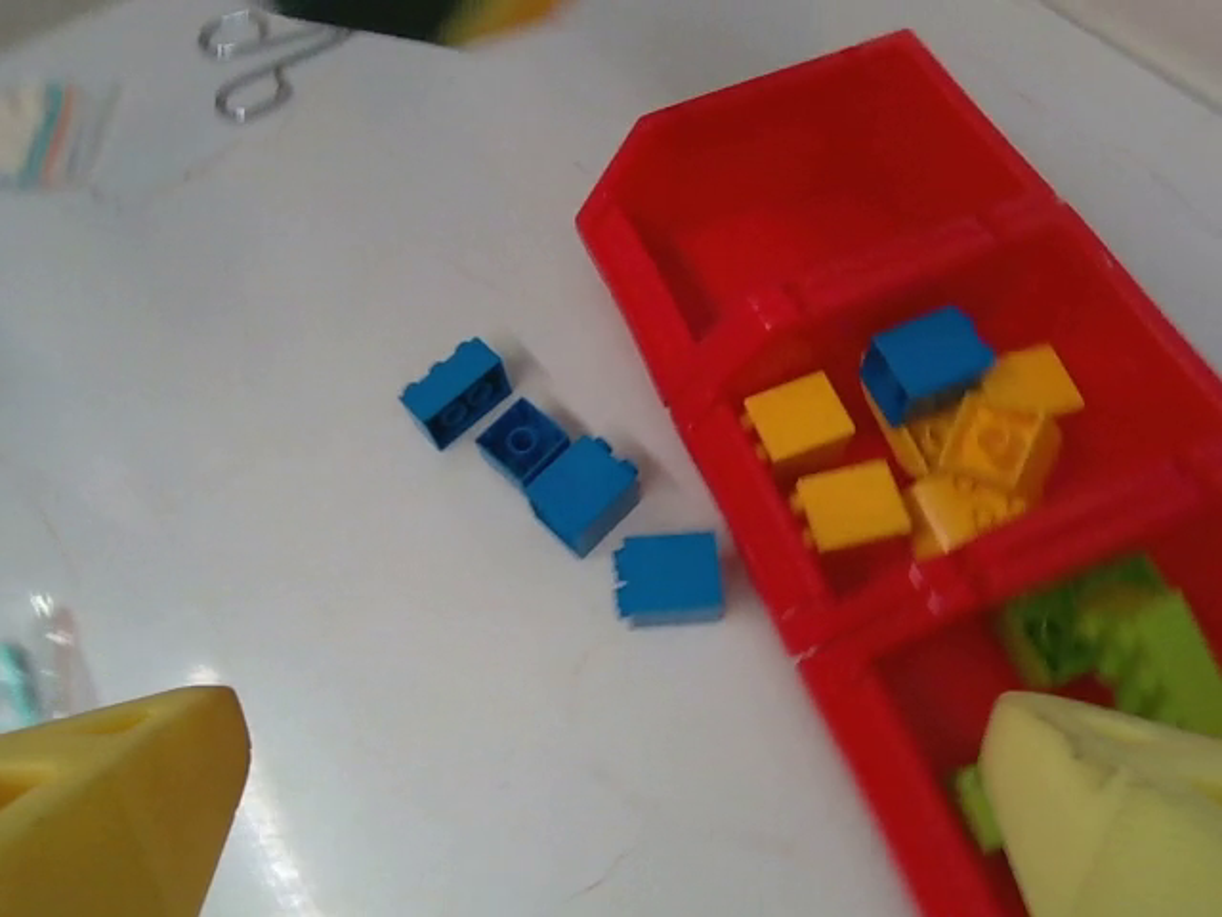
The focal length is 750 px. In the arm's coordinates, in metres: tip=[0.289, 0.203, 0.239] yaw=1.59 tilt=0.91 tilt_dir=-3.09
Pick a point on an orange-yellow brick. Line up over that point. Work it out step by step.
Orange-yellow brick: pixel (1003, 447)
Spot straight below the gripper: (636, 787)
Gap right in the image ≈ 0.147 m
Gap up in the image ≈ 0.124 m
Image right, in the arm's axes = (cos(yaw), sin(yaw)) = (cos(1.59), sin(1.59)) = (-0.019, 1.000)
Image up, in the arm's axes = (-sin(yaw), cos(yaw)) = (-1.000, -0.019)
Move = gap right × image right + gap up × image up = 0.147 × (-0.019, 1.000) + 0.124 × (-1.000, -0.019) = (-0.127, 0.145) m
Target = tip + move = (0.289, 0.203) + (-0.127, 0.145) = (0.162, 0.348) m
Length of the move = √((-0.127)² + 0.145²) = 0.193 m
Lined up to begin with (within 0.02 m)? 0.193 ≥ 0.02, so no
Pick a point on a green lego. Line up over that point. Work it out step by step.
Green lego: pixel (969, 788)
Spot straight below the gripper: (636, 787)
Gap right in the image ≈ 0.115 m
Gap up in the image ≈ -0.001 m
Image right, in the arm's axes = (cos(yaw), sin(yaw)) = (cos(1.59), sin(1.59)) = (-0.019, 1.000)
Image up, in the arm's axes = (-sin(yaw), cos(yaw)) = (-1.000, -0.019)
Move = gap right × image right + gap up × image up = 0.115 × (-0.019, 1.000) + (-0.001) × (-1.000, -0.019) = (-0.001, 0.115) m
Target = tip + move = (0.289, 0.203) + (-0.001, 0.115) = (0.288, 0.318) m
Length of the move = √((-0.001)² + 0.115²) = 0.115 m
Lined up to begin with (within 0.02 m)? 0.115 ≥ 0.02, so no
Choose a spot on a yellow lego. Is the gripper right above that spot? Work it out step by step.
Yellow lego: pixel (850, 505)
Spot straight below the gripper: (636, 787)
Gap right in the image ≈ 0.088 m
Gap up in the image ≈ 0.104 m
Image right, in the arm's axes = (cos(yaw), sin(yaw)) = (cos(1.59), sin(1.59)) = (-0.019, 1.000)
Image up, in the arm's axes = (-sin(yaw), cos(yaw)) = (-1.000, -0.019)
Move = gap right × image right + gap up × image up = 0.088 × (-0.019, 1.000) + 0.104 × (-1.000, -0.019) = (-0.106, 0.086) m
Target = tip + move = (0.289, 0.203) + (-0.106, 0.086) = (0.183, 0.289) m
Length of the move = √((-0.106)² + 0.086²) = 0.136 m
Lined up (within 0.02 m)? 0.136 ≥ 0.02, so no
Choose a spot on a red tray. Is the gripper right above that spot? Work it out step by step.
Red tray: pixel (783, 214)
Spot straight below the gripper: (636, 787)
Gap right in the image ≈ 0.083 m
Gap up in the image ≈ 0.290 m
Image right, in the arm's axes = (cos(yaw), sin(yaw)) = (cos(1.59), sin(1.59)) = (-0.019, 1.000)
Image up, in the arm's axes = (-sin(yaw), cos(yaw)) = (-1.000, -0.019)
Move = gap right × image right + gap up × image up = 0.083 × (-0.019, 1.000) + 0.290 × (-1.000, -0.019) = (-0.292, 0.077) m
Target = tip + move = (0.289, 0.203) + (-0.292, 0.077) = (-0.003, 0.280) m
Length of the move = √((-0.292)² + 0.077²) = 0.302 m
Lined up (within 0.02 m)? 0.302 ≥ 0.02, so no
